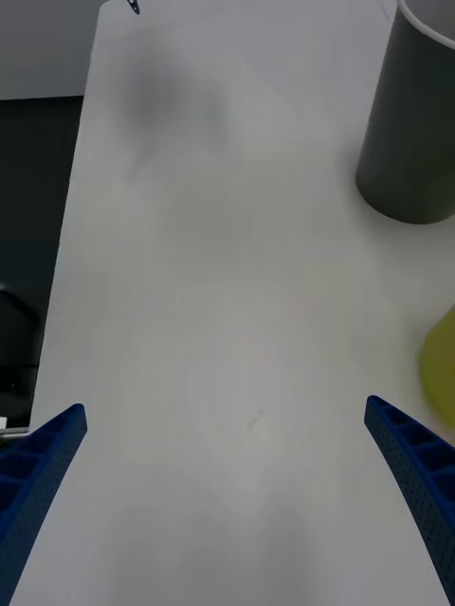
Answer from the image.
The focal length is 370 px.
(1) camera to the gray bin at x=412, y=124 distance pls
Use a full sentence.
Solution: From the look of it, the gray bin at x=412, y=124 is 39.0 cm from the camera.
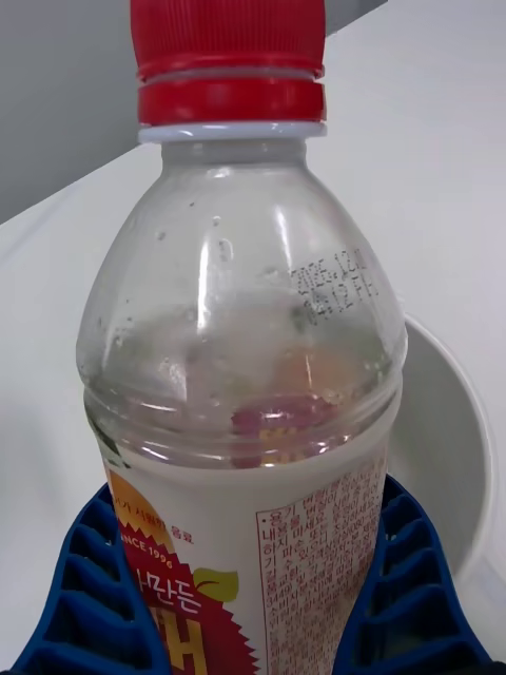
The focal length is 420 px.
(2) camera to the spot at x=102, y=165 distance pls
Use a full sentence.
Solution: From the look of it, the spot at x=102, y=165 is 78.6 cm from the camera.
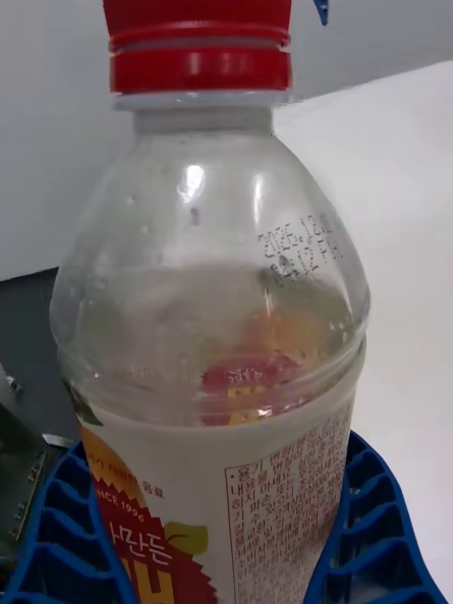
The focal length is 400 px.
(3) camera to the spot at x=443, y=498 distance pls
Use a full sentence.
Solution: From the look of it, the spot at x=443, y=498 is 23.6 cm from the camera.
